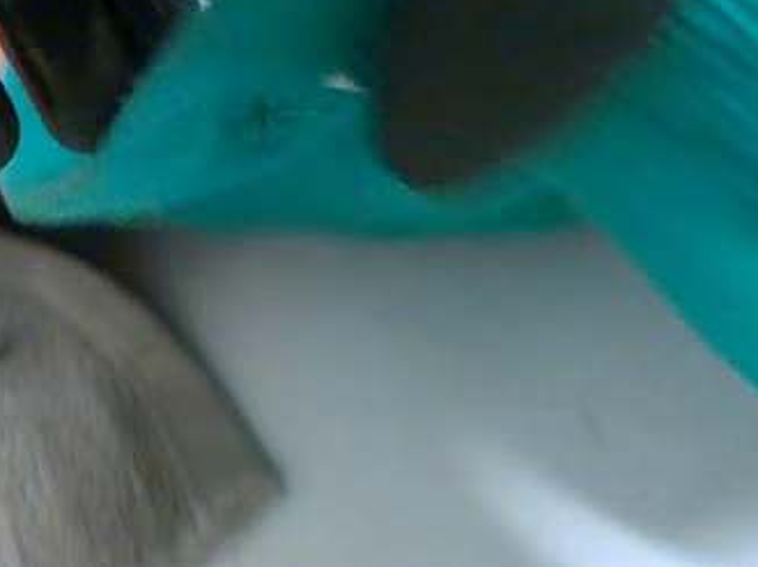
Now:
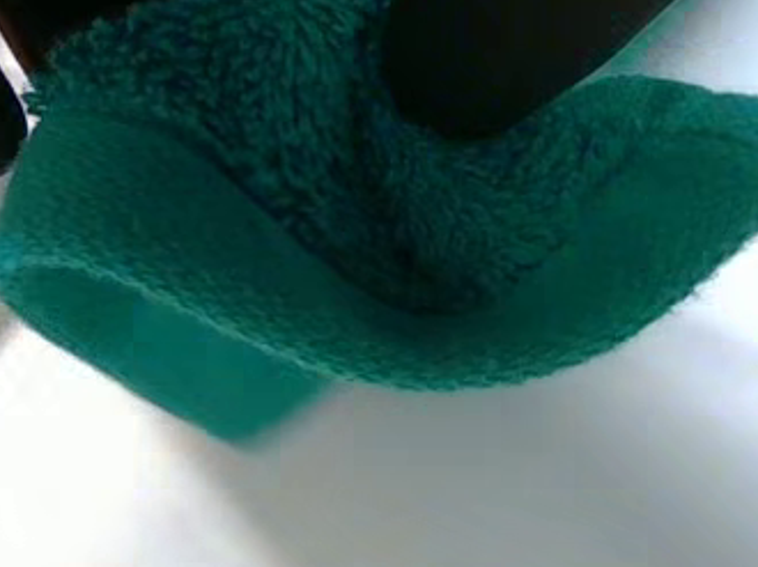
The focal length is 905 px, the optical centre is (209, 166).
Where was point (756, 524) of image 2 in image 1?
out of view
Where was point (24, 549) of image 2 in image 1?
out of view
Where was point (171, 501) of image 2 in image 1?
out of view
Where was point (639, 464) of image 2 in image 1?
out of view
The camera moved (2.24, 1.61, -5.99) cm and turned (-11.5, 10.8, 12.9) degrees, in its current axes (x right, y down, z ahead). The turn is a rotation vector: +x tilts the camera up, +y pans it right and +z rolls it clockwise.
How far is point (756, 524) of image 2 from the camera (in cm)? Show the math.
In image 1: out of view, so can't triangulate
Estimated depth ≈ 16.1 cm
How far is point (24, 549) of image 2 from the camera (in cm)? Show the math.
In image 1: out of view, so can't triangulate
Estimated depth ≈ 22.5 cm
